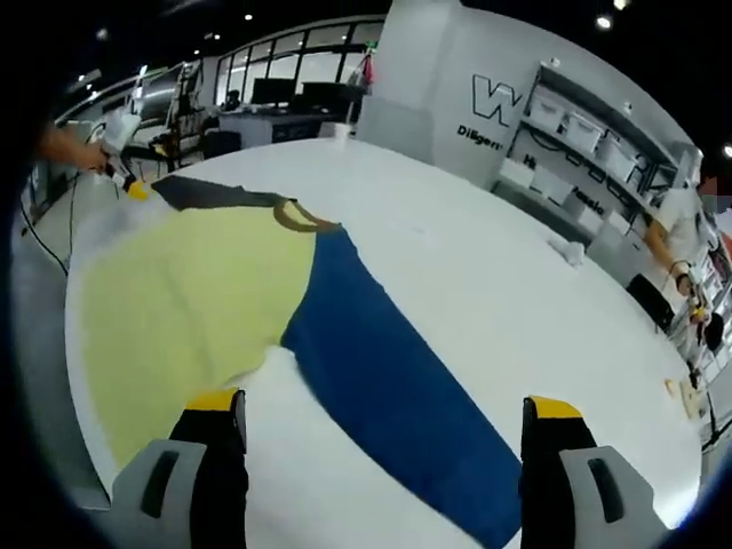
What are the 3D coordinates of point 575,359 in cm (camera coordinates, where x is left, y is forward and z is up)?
(-31.6, 28.1, -11.7)

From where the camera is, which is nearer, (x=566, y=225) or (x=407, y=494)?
(x=407, y=494)

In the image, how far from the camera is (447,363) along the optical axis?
242 millimetres

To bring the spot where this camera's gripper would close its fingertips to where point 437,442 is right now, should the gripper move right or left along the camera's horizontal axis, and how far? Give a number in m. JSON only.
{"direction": "right", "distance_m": 0.039}

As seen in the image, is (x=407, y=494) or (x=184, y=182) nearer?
(x=407, y=494)

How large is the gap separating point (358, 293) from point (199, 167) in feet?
2.144

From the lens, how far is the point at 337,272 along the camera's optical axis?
29.7cm

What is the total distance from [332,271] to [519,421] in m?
0.283

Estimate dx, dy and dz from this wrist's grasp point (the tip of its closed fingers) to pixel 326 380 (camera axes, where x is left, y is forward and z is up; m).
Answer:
(0.057, 0.069, -0.026)

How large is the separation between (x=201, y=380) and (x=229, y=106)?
519.7cm

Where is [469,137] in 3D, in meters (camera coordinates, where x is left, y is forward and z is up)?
(-0.926, 2.016, 1.524)

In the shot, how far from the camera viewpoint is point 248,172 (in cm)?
50.3

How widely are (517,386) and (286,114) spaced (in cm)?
247.3

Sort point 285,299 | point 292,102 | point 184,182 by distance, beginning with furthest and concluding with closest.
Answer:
point 292,102, point 184,182, point 285,299

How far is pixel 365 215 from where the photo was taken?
43.3cm

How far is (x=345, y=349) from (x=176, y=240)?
312 mm

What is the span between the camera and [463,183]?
80.6 centimetres

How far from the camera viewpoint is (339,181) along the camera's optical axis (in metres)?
0.538

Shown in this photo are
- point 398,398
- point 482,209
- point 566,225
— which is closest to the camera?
point 398,398

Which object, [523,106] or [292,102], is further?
[292,102]

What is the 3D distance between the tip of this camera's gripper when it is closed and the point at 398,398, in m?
0.083

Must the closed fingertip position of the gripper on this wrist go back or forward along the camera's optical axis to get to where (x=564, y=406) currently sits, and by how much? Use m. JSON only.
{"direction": "back", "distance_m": 0.053}

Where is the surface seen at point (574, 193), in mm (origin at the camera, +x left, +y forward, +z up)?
(-1921, 1671, 913)

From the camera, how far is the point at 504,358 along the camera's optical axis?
0.260 m

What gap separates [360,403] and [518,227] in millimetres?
676

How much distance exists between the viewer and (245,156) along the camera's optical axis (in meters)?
0.600

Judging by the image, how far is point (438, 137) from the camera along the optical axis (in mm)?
2172
